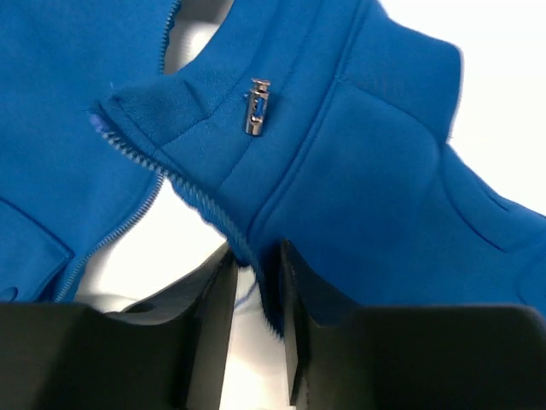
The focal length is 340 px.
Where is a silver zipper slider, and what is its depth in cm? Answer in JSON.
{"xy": [258, 94], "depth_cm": 17.5}
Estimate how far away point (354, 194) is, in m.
0.190
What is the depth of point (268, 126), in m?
0.180
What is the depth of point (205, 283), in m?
0.094
